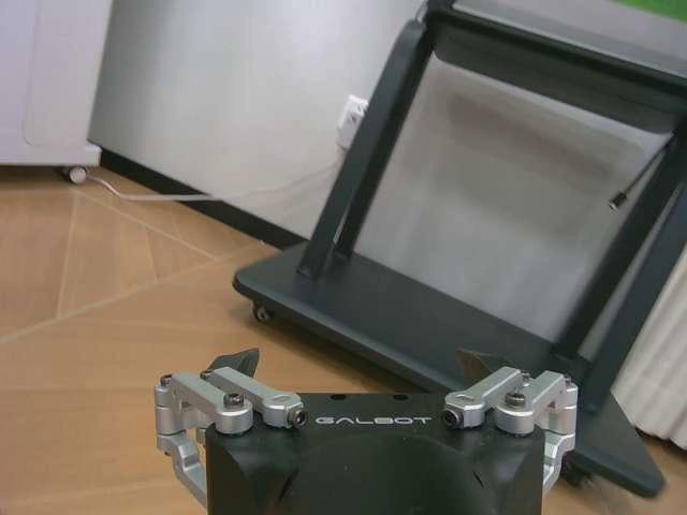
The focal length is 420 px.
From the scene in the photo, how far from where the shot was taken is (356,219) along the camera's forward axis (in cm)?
95.1

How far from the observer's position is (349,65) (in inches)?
39.49

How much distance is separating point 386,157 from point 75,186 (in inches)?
30.34

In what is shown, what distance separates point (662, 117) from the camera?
2.308 ft

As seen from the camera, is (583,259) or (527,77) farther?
(583,259)

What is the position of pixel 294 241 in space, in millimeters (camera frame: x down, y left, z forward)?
(-52, 117, 1131)

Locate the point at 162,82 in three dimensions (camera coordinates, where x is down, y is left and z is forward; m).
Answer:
(-0.495, 0.484, 1.148)

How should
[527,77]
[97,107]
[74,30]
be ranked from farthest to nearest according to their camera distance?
1. [97,107]
2. [74,30]
3. [527,77]

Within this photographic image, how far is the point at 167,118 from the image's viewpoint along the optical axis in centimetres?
116.8

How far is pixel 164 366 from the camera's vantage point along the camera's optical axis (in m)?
0.553

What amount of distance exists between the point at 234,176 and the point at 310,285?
53.2cm

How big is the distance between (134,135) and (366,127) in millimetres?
799

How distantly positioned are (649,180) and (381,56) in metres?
0.618

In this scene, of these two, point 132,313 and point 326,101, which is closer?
point 132,313

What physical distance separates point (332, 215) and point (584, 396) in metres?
0.515

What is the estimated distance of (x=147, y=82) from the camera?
1161 mm

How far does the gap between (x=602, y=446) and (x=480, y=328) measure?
311 mm

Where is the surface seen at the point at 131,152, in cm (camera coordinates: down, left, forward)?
(-31.9, 60.6, 122.3)

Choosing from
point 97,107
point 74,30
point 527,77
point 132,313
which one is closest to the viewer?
point 132,313

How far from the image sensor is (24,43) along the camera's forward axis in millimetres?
778

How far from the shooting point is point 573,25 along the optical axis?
2.826ft

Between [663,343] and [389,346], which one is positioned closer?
[389,346]

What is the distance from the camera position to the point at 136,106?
1.187 m
